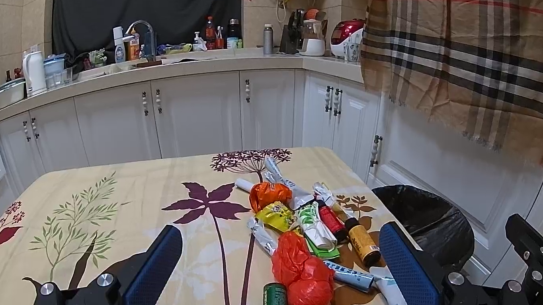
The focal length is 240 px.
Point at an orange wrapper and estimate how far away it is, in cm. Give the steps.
Location: (270, 193)
Opposite edges: (249, 199), (291, 190)
Span in pixels = √((291 - 249)² + (199 - 190)²) = 43 px
True span ≈ 6.2 cm
Depth = focal length · true span / span in pixels = 240 · 6.2 / 43 = 34.6 cm
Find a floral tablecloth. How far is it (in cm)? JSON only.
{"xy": [97, 211], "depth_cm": 32.5}
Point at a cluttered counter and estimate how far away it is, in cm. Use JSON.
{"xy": [157, 68], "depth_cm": 96.2}
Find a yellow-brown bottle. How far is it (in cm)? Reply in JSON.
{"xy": [362, 241], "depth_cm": 26.9}
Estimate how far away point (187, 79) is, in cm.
105.5
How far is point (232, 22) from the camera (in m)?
1.519
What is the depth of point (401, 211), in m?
0.552
